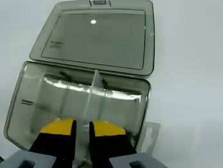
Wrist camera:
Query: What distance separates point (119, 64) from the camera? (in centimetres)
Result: 15.4 centimetres
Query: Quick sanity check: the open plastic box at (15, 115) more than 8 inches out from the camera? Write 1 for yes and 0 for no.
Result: 0
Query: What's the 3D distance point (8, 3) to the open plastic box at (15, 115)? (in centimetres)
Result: 38.7 centimetres
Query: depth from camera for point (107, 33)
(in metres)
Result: 0.173 metres
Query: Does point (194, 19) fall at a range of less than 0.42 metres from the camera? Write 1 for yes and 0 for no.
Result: 1
